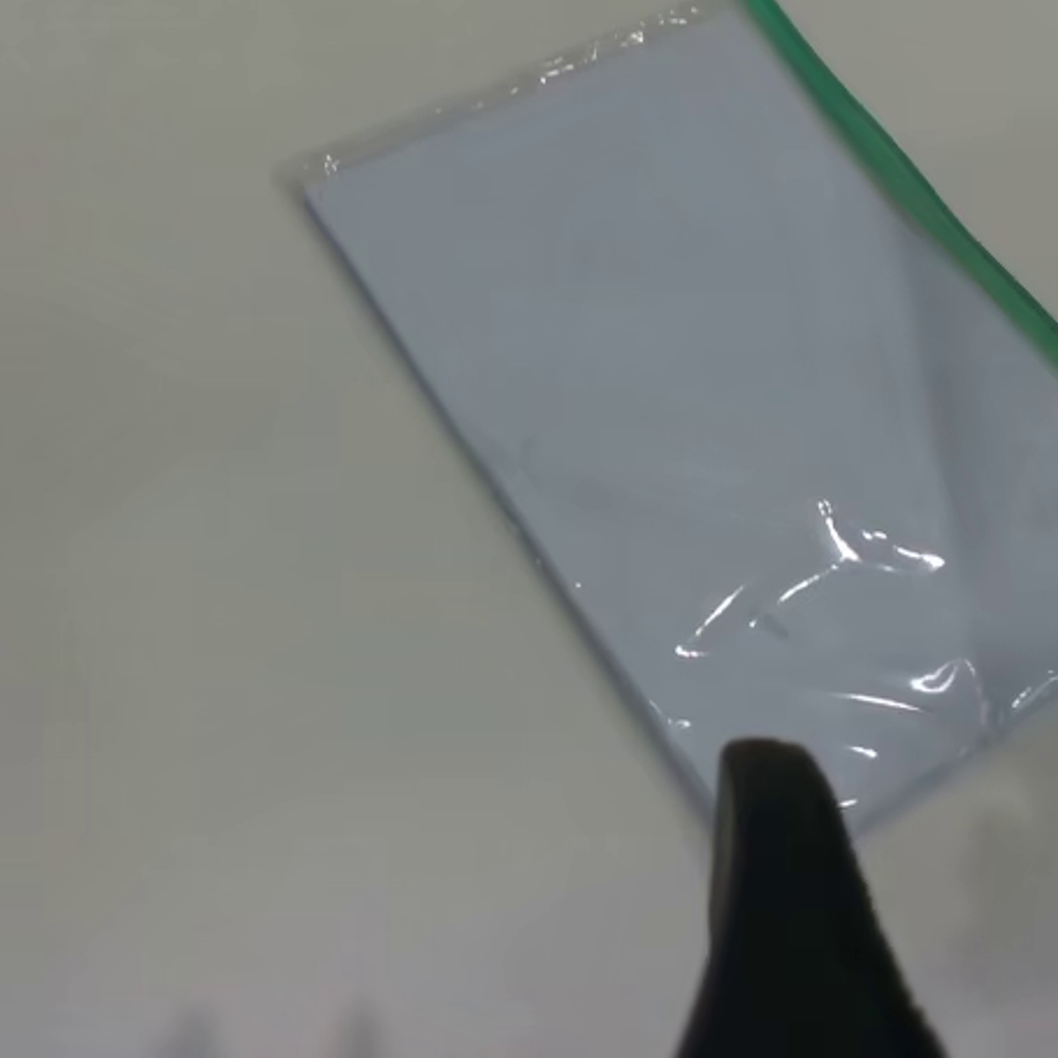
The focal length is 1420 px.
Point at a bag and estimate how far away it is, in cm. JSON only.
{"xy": [745, 386], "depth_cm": 53.6}
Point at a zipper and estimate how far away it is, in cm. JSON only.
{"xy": [961, 251], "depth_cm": 57.3}
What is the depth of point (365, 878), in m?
0.445
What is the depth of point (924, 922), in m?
0.476
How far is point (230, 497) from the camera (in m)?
0.481
